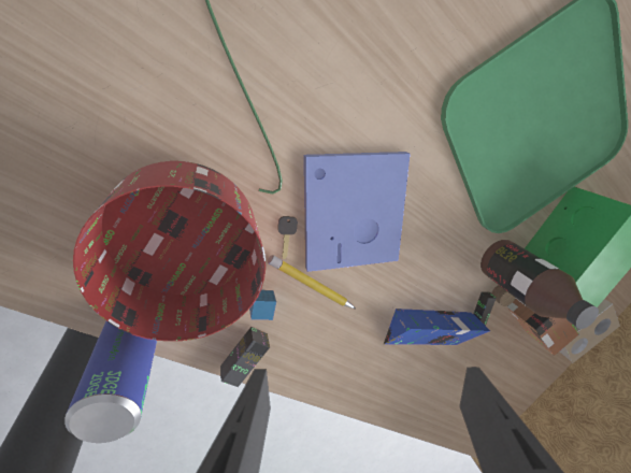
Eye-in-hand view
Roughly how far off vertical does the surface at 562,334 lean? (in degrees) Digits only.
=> 90
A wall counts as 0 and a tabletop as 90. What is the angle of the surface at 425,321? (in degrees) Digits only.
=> 0
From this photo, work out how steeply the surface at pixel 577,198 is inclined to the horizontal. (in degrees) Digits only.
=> 90
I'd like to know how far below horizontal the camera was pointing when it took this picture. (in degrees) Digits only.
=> 63
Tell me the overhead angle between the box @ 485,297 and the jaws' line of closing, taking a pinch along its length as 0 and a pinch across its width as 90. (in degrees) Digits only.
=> 81
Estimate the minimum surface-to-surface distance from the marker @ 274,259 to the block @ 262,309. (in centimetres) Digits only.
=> 3
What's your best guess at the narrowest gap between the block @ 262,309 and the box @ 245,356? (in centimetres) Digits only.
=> 3
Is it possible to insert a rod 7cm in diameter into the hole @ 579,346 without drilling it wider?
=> no
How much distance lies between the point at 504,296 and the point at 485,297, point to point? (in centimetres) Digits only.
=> 3
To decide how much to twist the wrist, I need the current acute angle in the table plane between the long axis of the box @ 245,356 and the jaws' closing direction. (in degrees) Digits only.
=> 50
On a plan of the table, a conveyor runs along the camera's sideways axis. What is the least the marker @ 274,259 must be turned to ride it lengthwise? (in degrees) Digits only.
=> 39
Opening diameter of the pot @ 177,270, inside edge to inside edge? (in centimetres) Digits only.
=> 14
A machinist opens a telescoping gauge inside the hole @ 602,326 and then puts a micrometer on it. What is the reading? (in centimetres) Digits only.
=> 3
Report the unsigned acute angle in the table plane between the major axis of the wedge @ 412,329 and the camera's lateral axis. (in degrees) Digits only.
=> 13
